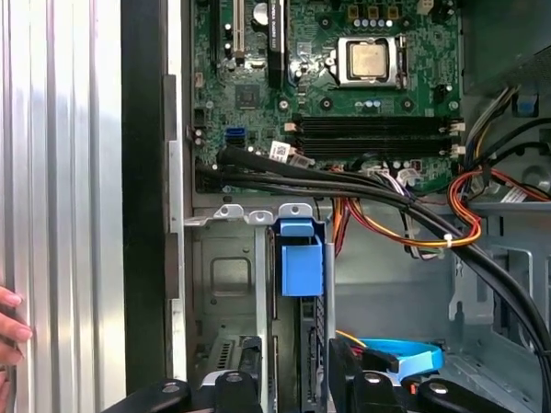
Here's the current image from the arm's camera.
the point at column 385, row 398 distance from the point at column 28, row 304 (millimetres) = 356
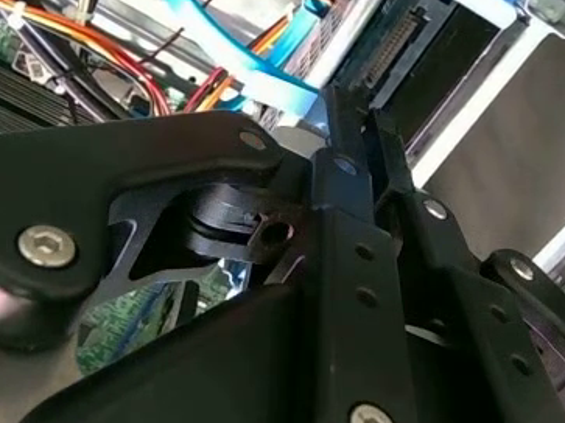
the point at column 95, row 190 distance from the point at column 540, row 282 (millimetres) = 82
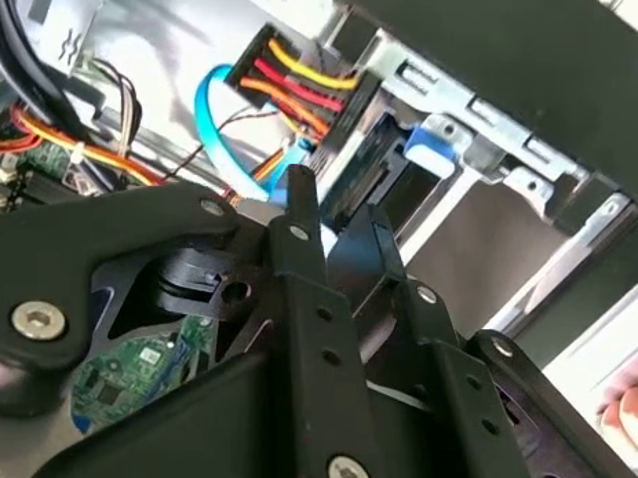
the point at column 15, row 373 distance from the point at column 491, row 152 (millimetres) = 160
